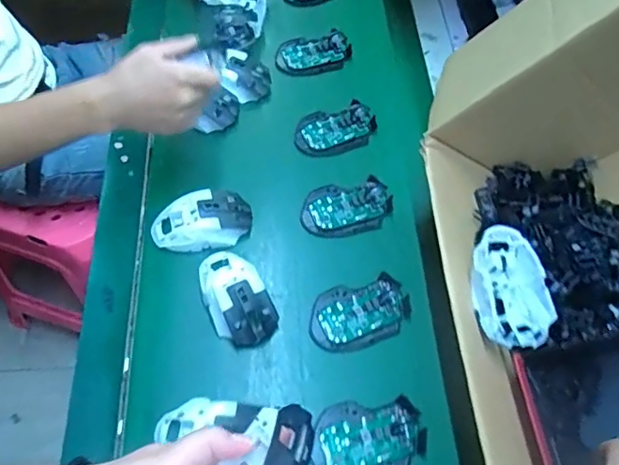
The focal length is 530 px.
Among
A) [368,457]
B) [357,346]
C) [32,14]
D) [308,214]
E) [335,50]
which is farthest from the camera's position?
[32,14]

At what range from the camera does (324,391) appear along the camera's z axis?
0.568 meters

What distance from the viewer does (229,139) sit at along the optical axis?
0.718 m

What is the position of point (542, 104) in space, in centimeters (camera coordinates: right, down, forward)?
(25.6, -14.0, 58.0)

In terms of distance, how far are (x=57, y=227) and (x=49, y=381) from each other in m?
0.529

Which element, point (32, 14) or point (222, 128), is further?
point (32, 14)

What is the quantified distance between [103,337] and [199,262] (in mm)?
132

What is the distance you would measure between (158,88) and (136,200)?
178 millimetres

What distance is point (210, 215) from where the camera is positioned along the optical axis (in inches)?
24.20

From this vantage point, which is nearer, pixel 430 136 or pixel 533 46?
pixel 533 46

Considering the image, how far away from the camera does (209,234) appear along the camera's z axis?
1.996 ft

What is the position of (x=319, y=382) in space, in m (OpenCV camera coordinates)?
(0.011, 0.161, 0.569)

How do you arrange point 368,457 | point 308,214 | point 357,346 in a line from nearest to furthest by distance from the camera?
1. point 368,457
2. point 357,346
3. point 308,214

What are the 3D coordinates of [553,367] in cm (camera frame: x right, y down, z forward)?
(22.4, 12.4, 48.5)

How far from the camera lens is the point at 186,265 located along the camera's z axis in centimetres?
61.9

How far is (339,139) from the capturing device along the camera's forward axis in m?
0.723

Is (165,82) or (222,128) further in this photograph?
(222,128)

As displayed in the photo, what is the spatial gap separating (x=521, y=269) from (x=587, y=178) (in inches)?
7.98

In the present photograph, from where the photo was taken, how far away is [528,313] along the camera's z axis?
0.500m

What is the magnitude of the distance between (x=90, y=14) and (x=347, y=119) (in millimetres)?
579

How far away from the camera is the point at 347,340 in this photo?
1.905 ft

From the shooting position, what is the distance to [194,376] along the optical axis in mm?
557

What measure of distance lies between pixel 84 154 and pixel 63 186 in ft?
0.240
